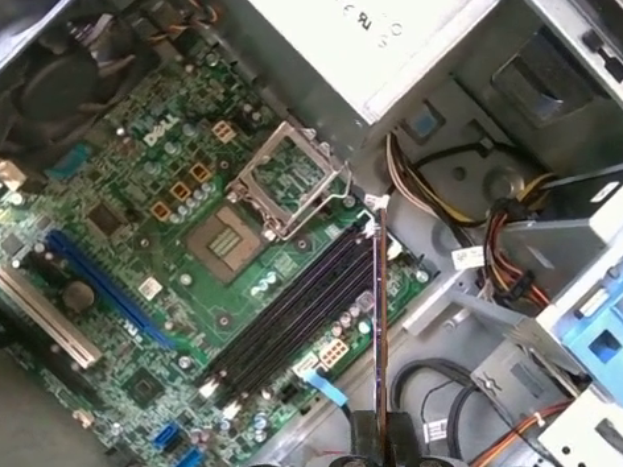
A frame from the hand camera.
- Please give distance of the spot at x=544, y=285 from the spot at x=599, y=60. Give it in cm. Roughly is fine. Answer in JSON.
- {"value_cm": 17}
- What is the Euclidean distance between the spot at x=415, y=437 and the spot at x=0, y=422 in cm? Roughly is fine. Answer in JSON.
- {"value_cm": 28}
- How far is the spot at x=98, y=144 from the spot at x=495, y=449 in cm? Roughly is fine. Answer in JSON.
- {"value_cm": 32}
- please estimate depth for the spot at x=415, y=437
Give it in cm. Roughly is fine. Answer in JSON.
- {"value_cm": 14}
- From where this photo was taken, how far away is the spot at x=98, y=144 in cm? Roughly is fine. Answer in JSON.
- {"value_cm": 36}
